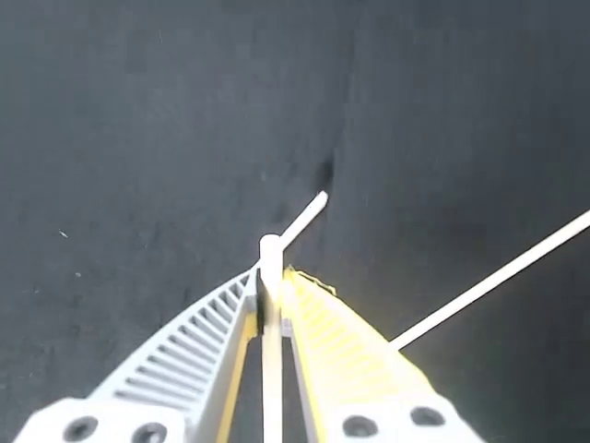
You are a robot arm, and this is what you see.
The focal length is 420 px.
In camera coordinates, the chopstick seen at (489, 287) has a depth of 237mm.
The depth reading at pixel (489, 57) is 249mm.
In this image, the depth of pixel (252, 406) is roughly 241mm.
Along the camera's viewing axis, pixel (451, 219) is 242mm out.
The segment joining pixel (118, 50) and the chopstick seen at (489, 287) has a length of 267mm.
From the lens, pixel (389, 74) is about 253mm away.
